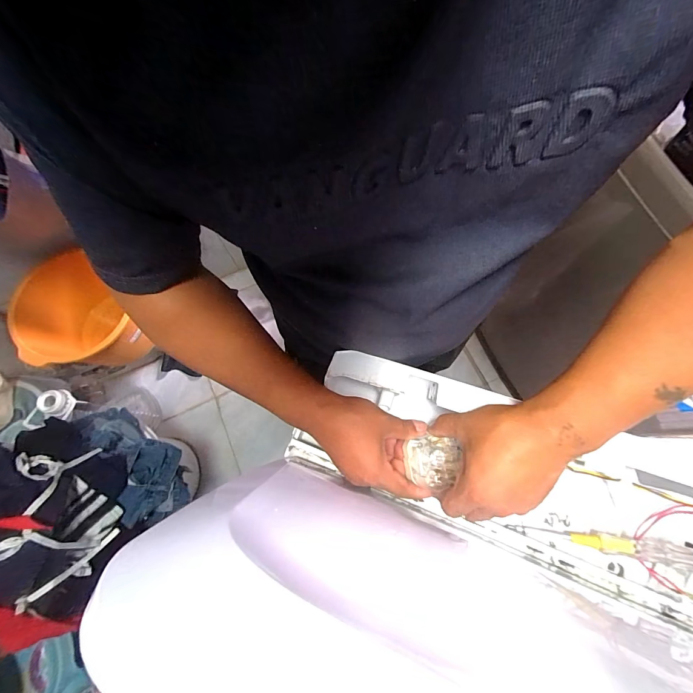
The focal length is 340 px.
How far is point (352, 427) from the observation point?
1.138 feet

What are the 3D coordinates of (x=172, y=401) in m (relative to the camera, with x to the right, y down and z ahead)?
(-0.622, 0.196, 1.215)

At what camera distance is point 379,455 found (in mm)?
346

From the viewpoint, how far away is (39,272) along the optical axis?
90.4 cm

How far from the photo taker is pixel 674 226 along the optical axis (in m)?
0.52

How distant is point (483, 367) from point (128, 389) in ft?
4.16

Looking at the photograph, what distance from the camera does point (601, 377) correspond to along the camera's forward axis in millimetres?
245

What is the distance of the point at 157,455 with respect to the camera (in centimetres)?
76.3

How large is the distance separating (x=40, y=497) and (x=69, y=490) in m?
0.06

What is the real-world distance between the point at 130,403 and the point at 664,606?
1.31m

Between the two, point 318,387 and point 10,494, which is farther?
point 10,494

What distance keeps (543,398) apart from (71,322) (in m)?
1.18

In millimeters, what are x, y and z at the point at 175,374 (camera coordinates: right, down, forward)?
(-635, 102, 1264)

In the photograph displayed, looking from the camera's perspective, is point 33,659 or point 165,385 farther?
point 165,385

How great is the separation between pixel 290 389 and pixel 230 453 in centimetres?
97.1

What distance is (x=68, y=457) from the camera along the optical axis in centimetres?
67.1

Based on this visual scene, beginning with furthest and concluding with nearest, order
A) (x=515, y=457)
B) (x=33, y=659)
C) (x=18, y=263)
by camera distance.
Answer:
(x=18, y=263)
(x=33, y=659)
(x=515, y=457)

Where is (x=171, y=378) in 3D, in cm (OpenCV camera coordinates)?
(-64.3, 11.7, 124.8)

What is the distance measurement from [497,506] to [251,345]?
0.26 m

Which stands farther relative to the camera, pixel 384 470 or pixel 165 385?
pixel 165 385

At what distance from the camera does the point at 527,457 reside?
273mm

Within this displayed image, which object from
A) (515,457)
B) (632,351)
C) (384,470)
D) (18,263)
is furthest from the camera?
(18,263)

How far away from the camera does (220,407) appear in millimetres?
1254
